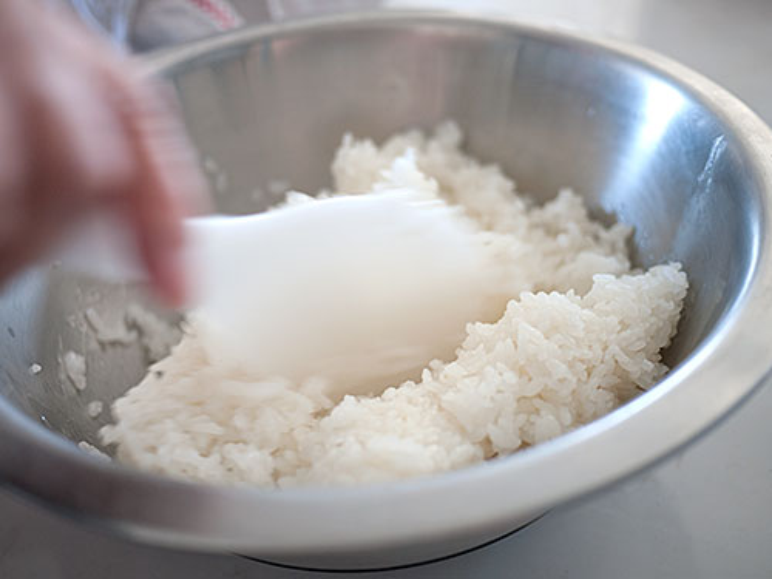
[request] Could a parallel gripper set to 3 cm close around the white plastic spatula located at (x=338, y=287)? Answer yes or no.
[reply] no
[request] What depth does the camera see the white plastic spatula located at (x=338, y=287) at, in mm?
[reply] 363 mm
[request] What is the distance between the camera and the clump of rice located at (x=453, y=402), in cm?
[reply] 33 cm
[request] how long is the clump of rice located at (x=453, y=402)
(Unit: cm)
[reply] 18 cm
